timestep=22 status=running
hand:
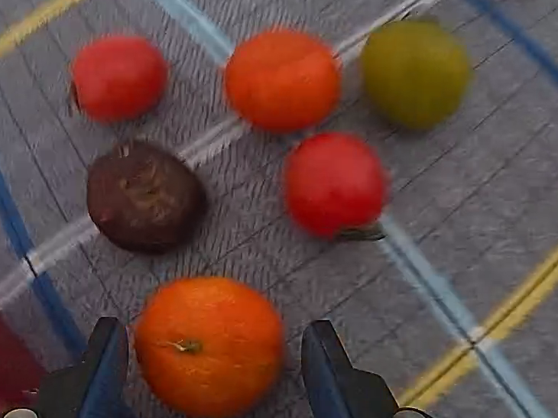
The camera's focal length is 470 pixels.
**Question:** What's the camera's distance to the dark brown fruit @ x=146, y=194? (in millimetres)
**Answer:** Roughly 137 mm

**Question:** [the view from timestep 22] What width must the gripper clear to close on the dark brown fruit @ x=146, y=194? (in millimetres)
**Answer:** Roughly 39 mm

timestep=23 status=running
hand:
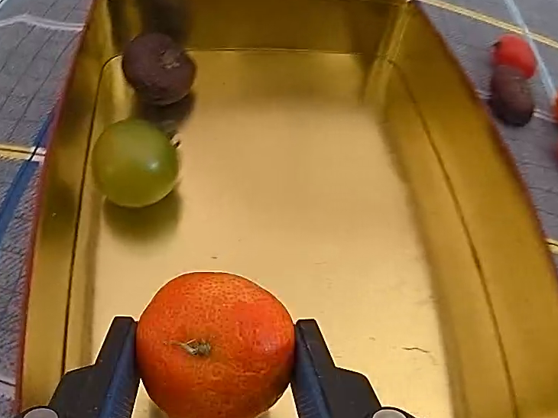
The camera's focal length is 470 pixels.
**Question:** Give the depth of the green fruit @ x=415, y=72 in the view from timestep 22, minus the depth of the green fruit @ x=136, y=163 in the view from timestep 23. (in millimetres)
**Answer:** -51 mm

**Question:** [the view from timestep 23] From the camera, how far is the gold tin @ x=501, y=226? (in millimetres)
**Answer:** Roughly 168 mm

